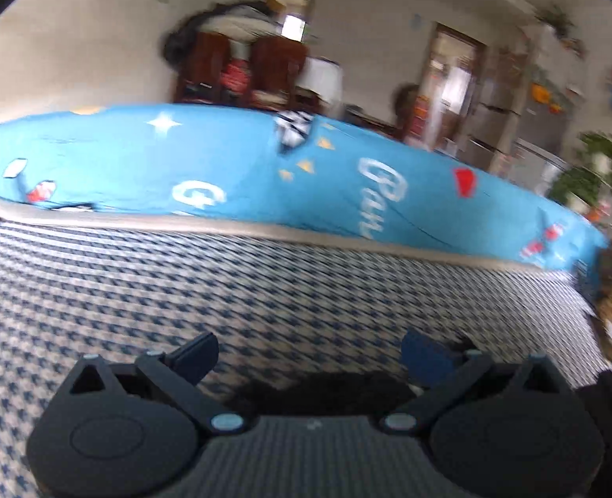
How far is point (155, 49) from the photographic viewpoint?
119.5 cm

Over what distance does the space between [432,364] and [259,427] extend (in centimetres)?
8.1

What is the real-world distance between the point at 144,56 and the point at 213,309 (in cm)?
156.6

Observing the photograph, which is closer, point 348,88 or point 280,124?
point 280,124

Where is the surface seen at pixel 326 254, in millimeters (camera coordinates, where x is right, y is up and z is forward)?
(30, -9, 444)

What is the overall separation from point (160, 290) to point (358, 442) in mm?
330

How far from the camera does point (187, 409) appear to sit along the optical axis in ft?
0.20

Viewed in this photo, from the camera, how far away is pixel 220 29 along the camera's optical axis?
3.850 ft

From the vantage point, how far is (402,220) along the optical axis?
481 millimetres

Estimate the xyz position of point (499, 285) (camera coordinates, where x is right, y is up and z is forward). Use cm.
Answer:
(38.3, -6.6, 48.6)

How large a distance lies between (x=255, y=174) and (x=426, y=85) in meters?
4.07

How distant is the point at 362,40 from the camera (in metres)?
3.13

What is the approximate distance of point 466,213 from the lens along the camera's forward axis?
49.7cm

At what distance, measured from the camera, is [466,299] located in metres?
0.43

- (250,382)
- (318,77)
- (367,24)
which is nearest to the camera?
(250,382)

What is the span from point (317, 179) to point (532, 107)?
231.5 centimetres

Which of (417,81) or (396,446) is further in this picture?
(417,81)

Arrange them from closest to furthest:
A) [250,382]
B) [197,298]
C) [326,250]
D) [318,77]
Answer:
[250,382] → [197,298] → [326,250] → [318,77]

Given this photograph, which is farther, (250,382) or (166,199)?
(166,199)

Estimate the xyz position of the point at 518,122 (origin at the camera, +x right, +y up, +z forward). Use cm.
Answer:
(163.4, 101.3, 167.9)

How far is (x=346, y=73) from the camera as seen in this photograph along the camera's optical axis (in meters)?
3.42

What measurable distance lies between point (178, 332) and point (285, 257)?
0.622 feet

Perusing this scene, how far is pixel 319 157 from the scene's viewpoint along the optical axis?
16.90 inches
